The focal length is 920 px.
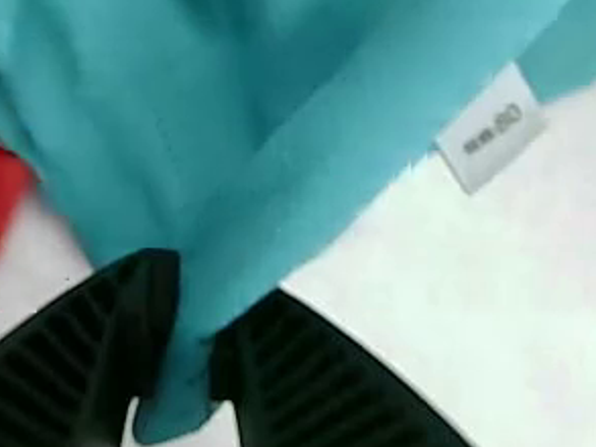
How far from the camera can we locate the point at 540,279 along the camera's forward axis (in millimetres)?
221

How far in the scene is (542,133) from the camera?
202mm

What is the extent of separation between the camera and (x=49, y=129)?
0.178 metres

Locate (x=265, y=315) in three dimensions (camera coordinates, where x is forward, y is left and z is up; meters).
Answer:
(0.120, 0.004, -0.012)

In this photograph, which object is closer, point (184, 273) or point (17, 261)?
point (184, 273)

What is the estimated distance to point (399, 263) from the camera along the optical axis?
215 millimetres

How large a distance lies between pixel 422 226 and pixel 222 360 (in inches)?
3.89

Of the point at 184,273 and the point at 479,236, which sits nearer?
the point at 184,273

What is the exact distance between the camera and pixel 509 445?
0.246 m

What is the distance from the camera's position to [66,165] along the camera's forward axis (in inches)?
7.16

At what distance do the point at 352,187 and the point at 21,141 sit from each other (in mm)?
83

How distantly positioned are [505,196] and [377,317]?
0.042 meters

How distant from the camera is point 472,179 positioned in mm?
206

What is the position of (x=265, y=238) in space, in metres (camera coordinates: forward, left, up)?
(0.128, 0.005, -0.002)

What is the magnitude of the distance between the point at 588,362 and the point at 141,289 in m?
0.146

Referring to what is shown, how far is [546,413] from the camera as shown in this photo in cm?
24.1

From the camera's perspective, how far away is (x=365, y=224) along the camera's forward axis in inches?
8.22

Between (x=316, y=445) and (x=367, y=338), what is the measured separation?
13.0cm

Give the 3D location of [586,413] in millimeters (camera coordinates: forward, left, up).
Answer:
(242, -72, -47)

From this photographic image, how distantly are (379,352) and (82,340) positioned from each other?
12.7cm

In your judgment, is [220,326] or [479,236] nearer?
[220,326]
